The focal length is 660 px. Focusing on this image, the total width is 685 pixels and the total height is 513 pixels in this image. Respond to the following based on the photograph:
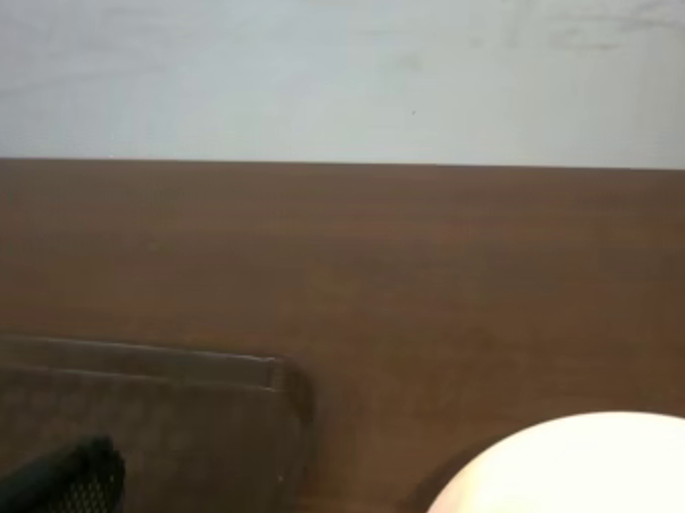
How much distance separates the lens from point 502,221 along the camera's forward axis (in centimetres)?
51.2

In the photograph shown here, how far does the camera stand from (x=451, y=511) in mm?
267

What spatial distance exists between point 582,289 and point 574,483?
0.172 meters

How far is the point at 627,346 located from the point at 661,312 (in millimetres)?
44

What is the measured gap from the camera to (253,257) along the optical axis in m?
0.503

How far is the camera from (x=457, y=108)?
58.4 centimetres

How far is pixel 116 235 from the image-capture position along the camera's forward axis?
0.552 metres

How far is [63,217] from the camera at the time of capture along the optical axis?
591mm

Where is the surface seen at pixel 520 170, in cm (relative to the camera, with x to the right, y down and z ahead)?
(16.7, -8.0, 59.2)

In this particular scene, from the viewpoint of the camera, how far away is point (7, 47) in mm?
658

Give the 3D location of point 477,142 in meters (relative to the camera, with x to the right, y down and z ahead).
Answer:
(0.127, -0.106, 0.595)

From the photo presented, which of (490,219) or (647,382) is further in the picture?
(490,219)

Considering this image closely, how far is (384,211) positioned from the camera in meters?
0.545

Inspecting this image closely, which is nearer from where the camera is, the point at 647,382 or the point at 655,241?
the point at 647,382

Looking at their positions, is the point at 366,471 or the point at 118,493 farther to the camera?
the point at 366,471

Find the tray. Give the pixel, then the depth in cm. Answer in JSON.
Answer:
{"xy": [35, 415], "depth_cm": 37.7}

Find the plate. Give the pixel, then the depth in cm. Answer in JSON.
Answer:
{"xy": [599, 505], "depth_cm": 27.7}

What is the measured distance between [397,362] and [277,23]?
1.144 ft

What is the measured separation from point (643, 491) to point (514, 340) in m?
0.126
